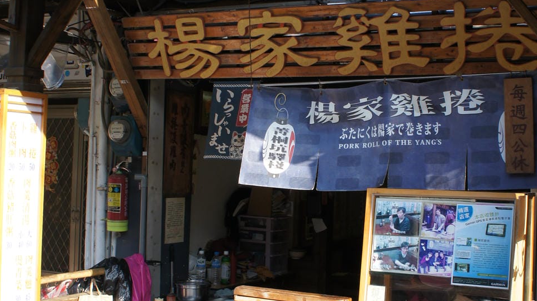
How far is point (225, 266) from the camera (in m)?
4.868
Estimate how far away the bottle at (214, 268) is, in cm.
492.0
